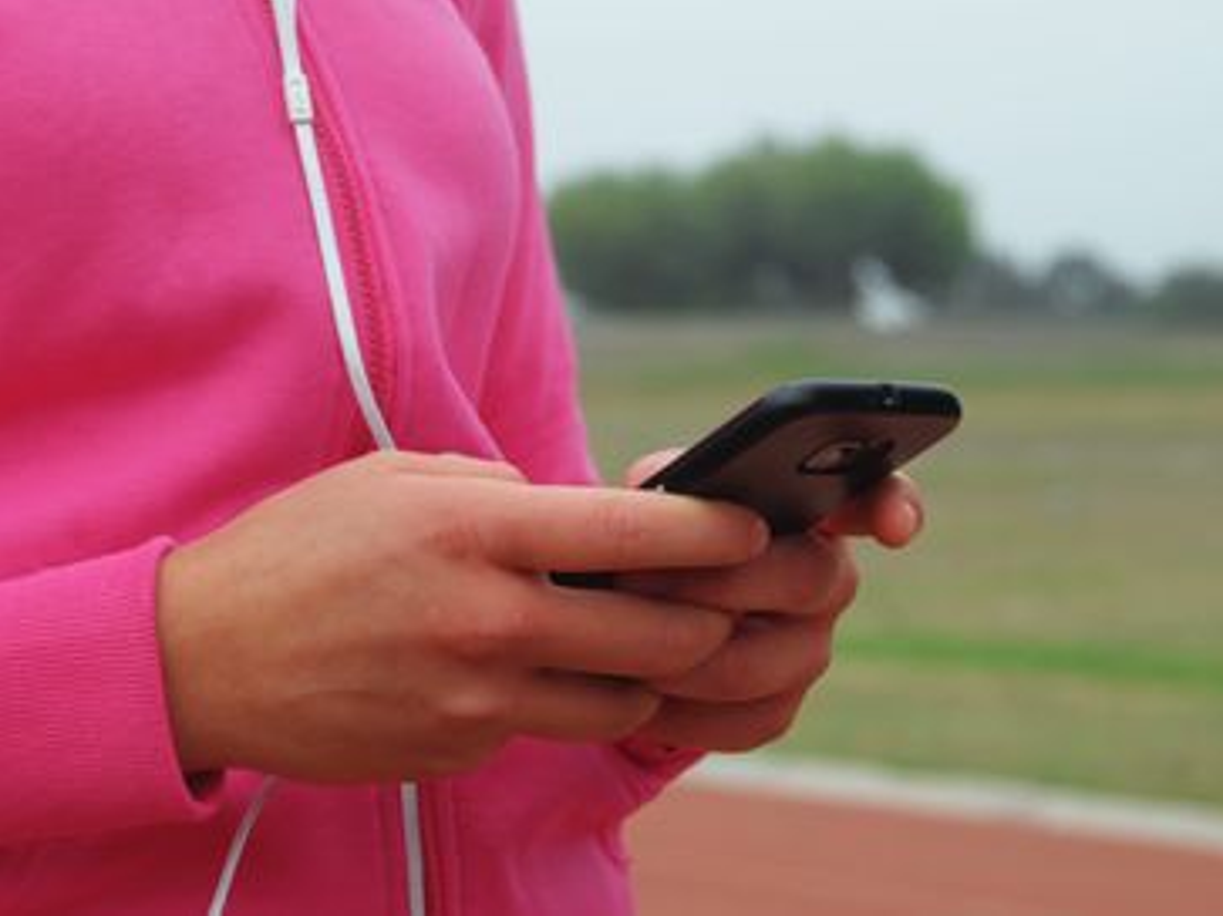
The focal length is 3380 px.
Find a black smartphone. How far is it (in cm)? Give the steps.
Pixel: (810, 446)
Endpoints: (645, 486), (958, 405)
Apparent span = sqrt((958 - 645)^2 + (486 - 405)^2) = 323 px
True span ≈ 7.5 cm
Distance = focal length * true span / apparent span = 3380 * 7.5 / 323 = 78.5 cm
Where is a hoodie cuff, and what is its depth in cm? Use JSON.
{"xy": [35, 708], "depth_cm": 77.6}
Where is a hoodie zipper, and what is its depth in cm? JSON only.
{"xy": [331, 166], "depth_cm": 86.7}
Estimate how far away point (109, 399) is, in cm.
84.9
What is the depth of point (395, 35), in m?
0.931
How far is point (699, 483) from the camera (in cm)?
78.4
